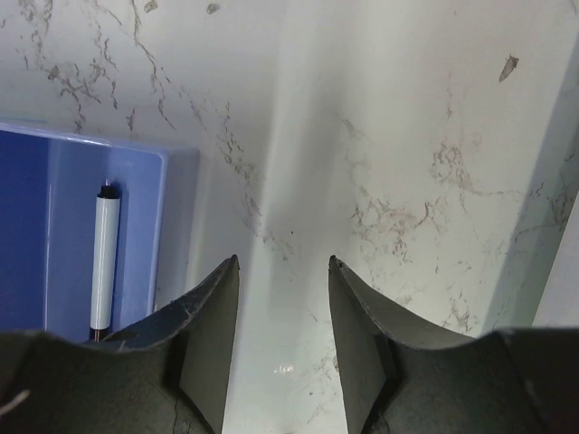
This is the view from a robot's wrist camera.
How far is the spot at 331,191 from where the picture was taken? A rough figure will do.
about 7 in
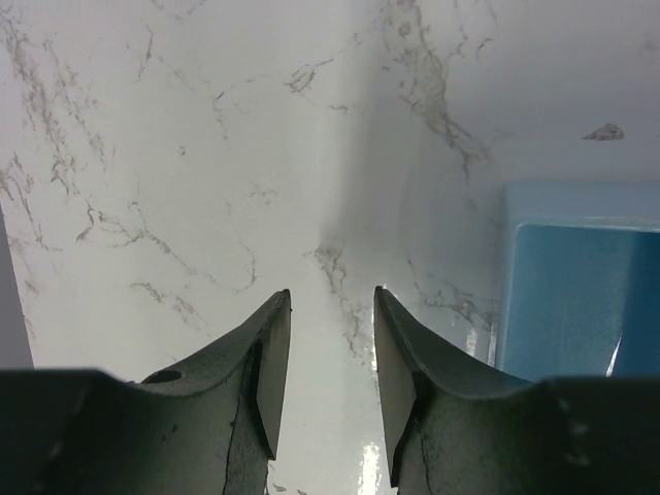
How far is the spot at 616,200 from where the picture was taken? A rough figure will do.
about 5 in
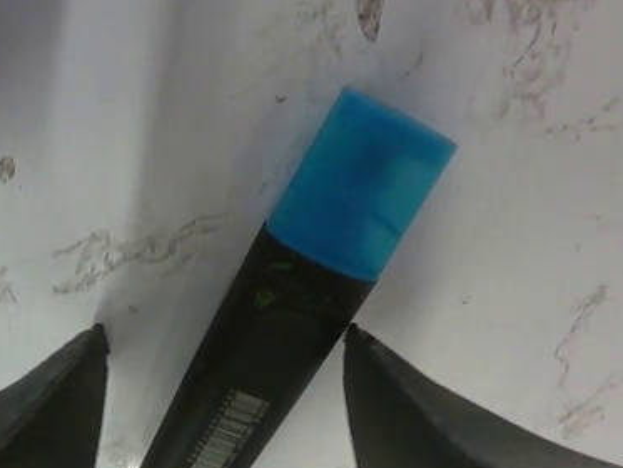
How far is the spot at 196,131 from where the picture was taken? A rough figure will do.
about 5 in
